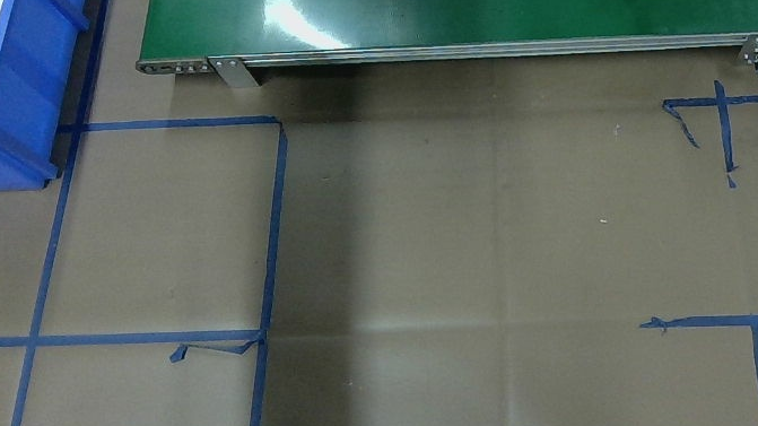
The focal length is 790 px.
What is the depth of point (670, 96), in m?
0.880
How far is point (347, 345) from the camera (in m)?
0.786
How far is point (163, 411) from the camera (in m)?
0.770
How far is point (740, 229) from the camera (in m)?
0.813
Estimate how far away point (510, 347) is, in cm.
77.6
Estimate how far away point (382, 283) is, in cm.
81.2
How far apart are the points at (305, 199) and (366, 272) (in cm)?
10.8
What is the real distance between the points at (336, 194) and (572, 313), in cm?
28.2
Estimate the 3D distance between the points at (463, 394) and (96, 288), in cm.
40.2
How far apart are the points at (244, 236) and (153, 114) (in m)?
0.193
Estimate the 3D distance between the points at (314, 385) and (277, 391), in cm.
3.7
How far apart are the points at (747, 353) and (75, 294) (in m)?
0.688
